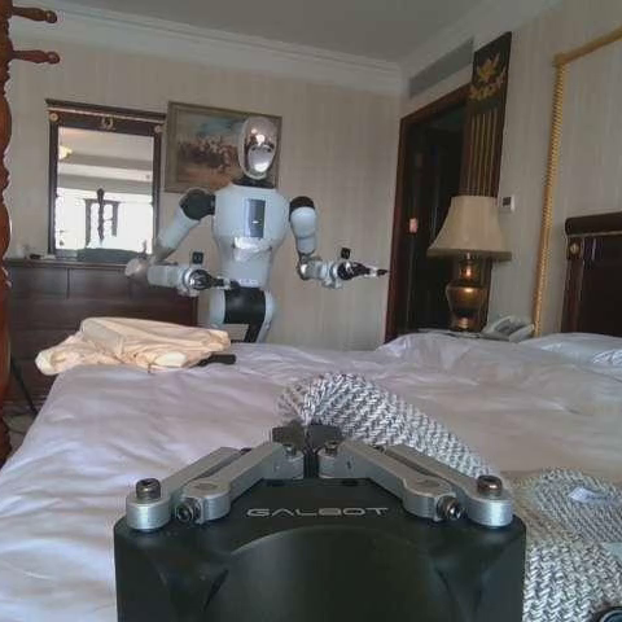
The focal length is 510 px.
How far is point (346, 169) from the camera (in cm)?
385.5
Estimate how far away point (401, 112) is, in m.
3.895
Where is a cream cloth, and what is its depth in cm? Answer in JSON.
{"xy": [147, 344], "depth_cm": 132.6}
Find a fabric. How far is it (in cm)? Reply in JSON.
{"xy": [29, 556], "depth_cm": 42.7}
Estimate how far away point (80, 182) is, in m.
3.304
